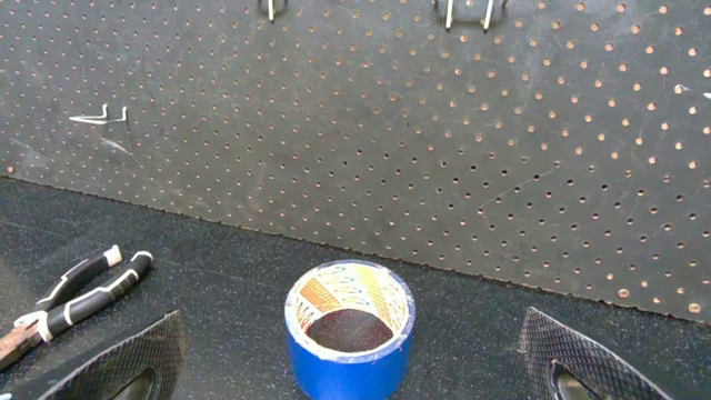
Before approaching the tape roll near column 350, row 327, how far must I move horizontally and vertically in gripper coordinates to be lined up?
Go 5 mm left and 151 mm down.
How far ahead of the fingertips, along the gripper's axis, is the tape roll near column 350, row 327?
Around 136 mm to go.
